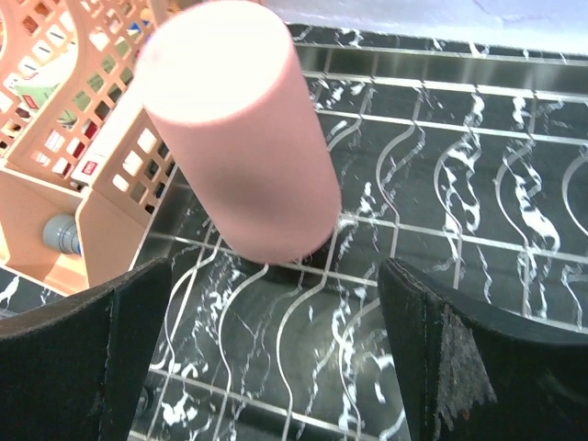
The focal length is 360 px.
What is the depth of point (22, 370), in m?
0.064
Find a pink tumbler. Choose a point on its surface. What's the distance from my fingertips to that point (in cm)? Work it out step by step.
Where the fingertips would meet: pixel (275, 264), depth ≈ 14.9 cm
Pink tumbler: pixel (219, 77), depth ≈ 12.6 cm
Forward = object depth − fingertip depth = 12.6 − 14.9 = -2.3 cm
Right of the fingertips ≈ -1.8 cm
Down from the fingertips ≈ -6.8 cm
Total distance = √(forward² + right² + down²) = √((-2.3)² + (-1.8)² + (-6.8)²) = 7.4 cm
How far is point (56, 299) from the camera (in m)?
0.302
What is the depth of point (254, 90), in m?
0.122
